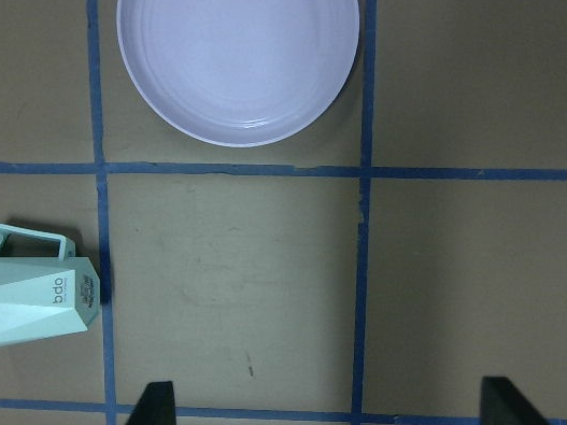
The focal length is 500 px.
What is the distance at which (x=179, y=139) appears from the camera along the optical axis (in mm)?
449

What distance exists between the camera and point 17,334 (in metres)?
0.416

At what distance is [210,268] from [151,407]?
13.31 inches

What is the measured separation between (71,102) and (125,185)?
87 mm

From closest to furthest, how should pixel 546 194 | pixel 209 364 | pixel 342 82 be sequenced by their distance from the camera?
pixel 342 82
pixel 546 194
pixel 209 364

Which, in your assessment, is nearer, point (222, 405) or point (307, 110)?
point (307, 110)

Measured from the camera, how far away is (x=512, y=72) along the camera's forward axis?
16.85 inches

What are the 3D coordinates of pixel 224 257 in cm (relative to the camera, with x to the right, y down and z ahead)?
(-5.5, 4.2, 46.4)

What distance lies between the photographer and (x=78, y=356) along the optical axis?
486mm

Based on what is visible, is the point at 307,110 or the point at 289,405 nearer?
the point at 307,110

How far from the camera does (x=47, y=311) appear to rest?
40.9 cm

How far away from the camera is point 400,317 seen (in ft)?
1.530

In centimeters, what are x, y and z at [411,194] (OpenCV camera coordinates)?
(11.5, -1.6, 44.8)

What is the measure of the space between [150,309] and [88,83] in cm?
21.4

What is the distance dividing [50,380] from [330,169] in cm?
34.3

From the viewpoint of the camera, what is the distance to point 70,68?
443 millimetres

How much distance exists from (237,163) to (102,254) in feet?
0.505

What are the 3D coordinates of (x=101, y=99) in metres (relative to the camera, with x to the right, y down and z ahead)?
(-0.162, -0.101, 0.446)

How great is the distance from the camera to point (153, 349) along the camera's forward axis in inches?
18.96

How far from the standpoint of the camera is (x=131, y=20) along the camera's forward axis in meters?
0.417

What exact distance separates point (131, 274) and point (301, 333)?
0.556 feet

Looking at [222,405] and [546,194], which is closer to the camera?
[546,194]

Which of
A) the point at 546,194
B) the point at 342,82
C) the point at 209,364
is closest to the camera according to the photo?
the point at 342,82
